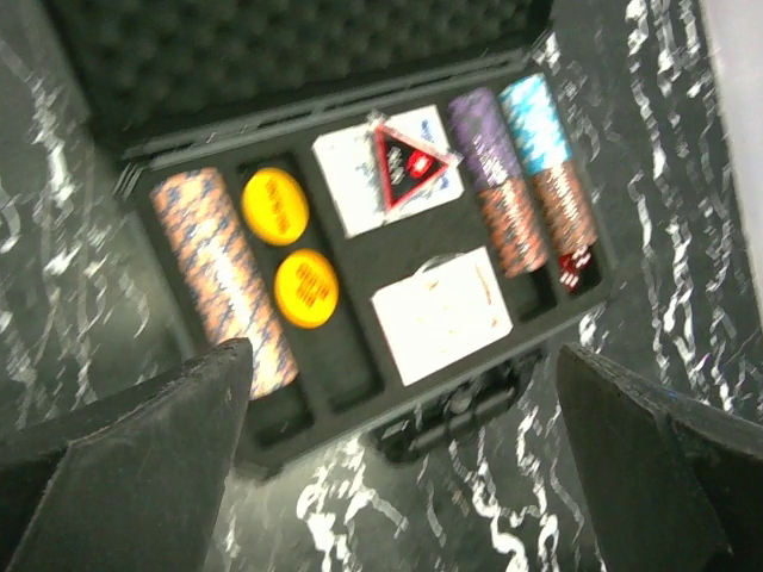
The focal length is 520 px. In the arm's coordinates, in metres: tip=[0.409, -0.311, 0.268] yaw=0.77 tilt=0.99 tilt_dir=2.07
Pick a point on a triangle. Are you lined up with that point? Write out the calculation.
Triangle: at (414, 163)
Where the gripper would land if lowered straight down: (289, 336)
Gap right in the picture ≈ 0.075 m
Gap up in the picture ≈ 0.113 m
Picture right, in the arm's axes = (cos(yaw), sin(yaw)) = (cos(0.77), sin(0.77)) = (0.718, 0.696)
Picture up, in the arm's axes = (-sin(yaw), cos(yaw)) = (-0.696, 0.718)
Move = gap right × picture right + gap up × picture up = 0.075 × (0.718, 0.696) + 0.113 × (-0.696, 0.718) = (-0.025, 0.133) m
Goal = tip + move = (0.409, -0.311) + (-0.025, 0.133) = (0.384, -0.178) m
Length of the move = √((-0.025)² + 0.133²) = 0.135 m
Lined up (within 0.02 m)? 0.135 ≥ 0.02, so no
